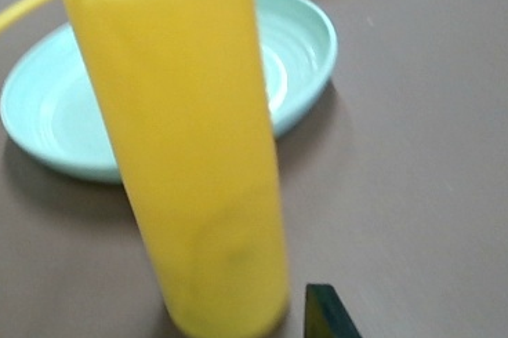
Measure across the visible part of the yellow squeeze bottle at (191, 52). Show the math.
Actual size: about 4.3 cm
Edges: (87, 67), (259, 44)
Size in the image = sqrt((259 - 87)^2 + (67 - 44)^2) = 174 px
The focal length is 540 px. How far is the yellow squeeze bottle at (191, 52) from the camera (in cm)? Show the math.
Distance = focal length * actual size / size in the image = 540 * 4.3 / 174 = 13.3 cm
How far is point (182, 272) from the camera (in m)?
0.162
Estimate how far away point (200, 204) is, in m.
0.143
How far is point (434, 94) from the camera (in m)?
0.281
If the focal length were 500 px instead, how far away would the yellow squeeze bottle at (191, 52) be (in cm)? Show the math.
Distance = focal length * actual size / size in the image = 500 * 4.3 / 174 = 12.4 cm
